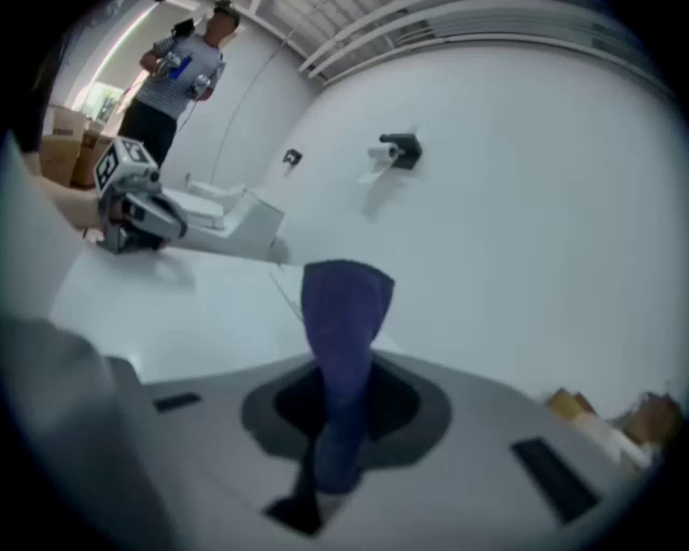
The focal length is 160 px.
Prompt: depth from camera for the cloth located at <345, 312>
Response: 3.4 inches

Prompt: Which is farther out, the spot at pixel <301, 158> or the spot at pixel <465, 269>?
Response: the spot at pixel <301, 158>

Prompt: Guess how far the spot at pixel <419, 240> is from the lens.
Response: 18.8 inches

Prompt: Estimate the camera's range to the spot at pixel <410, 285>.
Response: 18.4 inches

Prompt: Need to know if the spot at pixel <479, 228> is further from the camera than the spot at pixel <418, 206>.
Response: nope

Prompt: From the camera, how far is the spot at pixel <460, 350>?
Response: 13.5 inches

